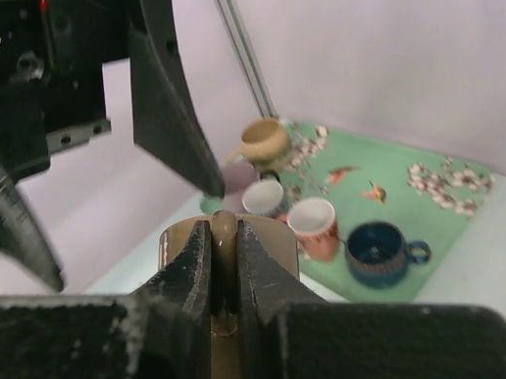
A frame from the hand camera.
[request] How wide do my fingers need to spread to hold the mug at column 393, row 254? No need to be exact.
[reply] It measures about 0.08 meters.
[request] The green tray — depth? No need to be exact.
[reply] I'd estimate 0.61 meters.
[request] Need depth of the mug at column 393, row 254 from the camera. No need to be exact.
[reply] The camera is 0.53 meters from the mug at column 393, row 254.
